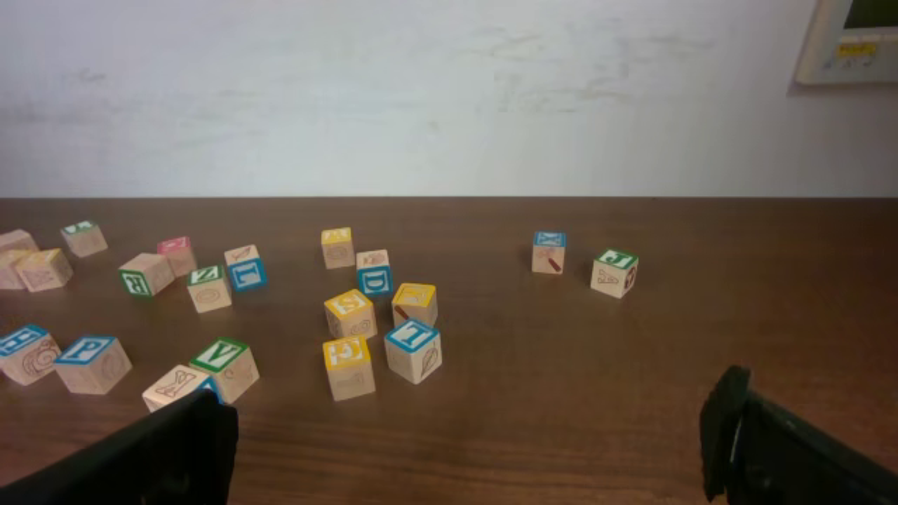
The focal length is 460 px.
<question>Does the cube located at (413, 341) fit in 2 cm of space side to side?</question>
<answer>no</answer>
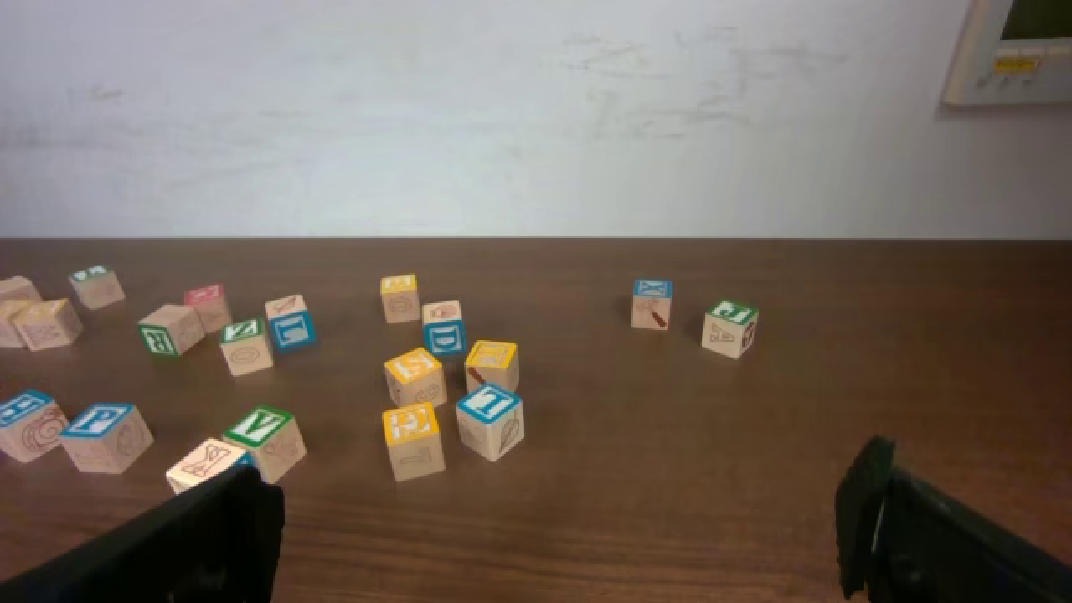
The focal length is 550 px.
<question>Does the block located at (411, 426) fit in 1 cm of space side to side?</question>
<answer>no</answer>
